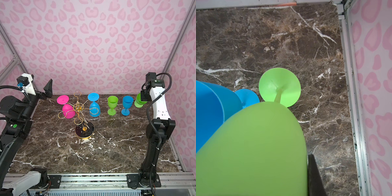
Question: Let me know whether point (342, 37) is farther from the camera than 20 cm. True or false?
Answer: true

Question: At what distance from the camera does point (219, 75) appear?
Answer: 29.6 cm

Question: Please tell me the depth of point (373, 147) as seen from the camera.
Answer: 34.2 cm

